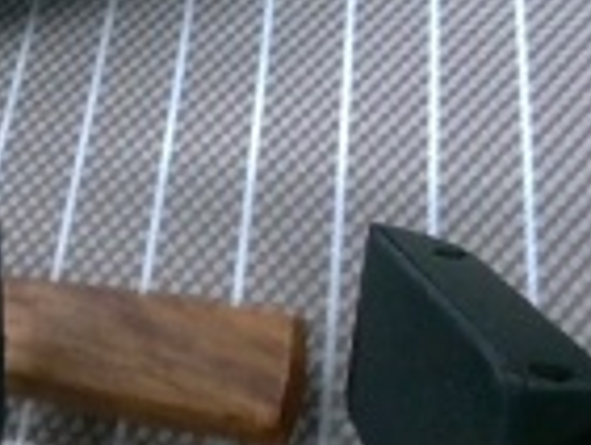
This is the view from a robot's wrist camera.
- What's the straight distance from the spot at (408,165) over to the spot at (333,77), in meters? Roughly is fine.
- 0.02 m
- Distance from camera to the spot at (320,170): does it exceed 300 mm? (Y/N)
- N
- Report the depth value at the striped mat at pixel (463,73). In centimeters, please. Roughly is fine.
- 15 cm
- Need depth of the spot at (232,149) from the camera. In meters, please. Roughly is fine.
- 0.14 m
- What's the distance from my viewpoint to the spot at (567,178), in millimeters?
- 138 mm
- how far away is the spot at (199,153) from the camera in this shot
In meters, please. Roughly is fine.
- 0.14 m
